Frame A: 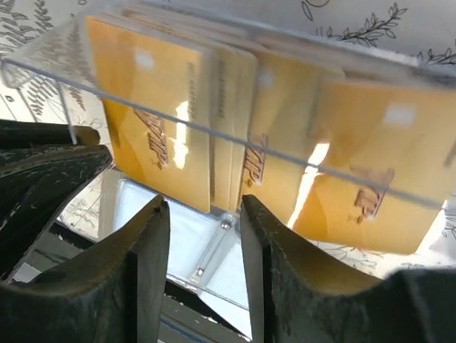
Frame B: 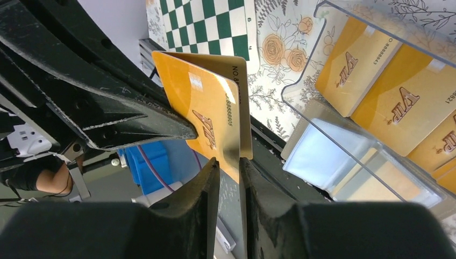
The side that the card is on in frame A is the left.
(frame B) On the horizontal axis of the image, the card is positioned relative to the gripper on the right.
